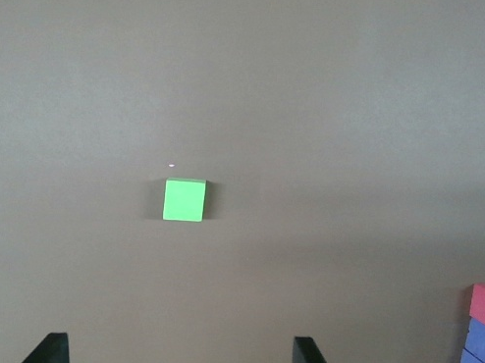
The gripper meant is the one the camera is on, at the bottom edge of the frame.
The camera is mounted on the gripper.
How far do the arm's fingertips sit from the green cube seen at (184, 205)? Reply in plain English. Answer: Estimated at 42.3cm.
